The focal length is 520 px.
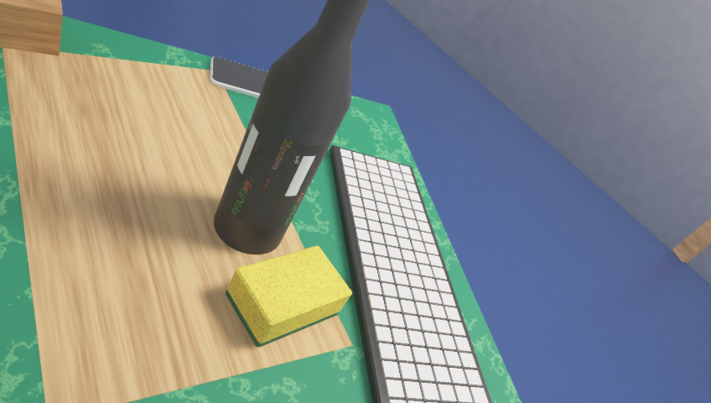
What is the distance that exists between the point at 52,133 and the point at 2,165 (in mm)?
67

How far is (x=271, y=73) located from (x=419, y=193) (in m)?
0.35

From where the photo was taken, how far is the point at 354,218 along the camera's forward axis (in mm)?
621

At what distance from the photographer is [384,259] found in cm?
59.3

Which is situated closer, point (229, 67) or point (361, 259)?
point (361, 259)

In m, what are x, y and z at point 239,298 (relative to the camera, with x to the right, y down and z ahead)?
(-0.105, 0.087, 0.468)

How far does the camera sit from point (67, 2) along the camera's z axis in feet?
6.91

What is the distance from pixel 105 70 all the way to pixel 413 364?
20.05 inches

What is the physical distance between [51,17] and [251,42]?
2026 millimetres

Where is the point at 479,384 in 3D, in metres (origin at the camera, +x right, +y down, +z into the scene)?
(0.124, 0.182, 0.519)

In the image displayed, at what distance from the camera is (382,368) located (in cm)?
48.4

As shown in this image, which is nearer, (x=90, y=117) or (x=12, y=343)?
(x=12, y=343)

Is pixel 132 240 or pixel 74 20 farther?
pixel 74 20

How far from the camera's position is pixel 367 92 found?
105.60 inches

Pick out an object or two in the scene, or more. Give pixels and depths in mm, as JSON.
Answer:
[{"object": "sponge", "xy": [287, 294], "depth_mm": 468}, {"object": "keyboard", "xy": [402, 287], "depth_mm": 571}]

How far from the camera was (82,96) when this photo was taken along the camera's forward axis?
596mm

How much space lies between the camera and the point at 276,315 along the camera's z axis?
44.6cm

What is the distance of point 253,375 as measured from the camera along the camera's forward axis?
17.36 inches
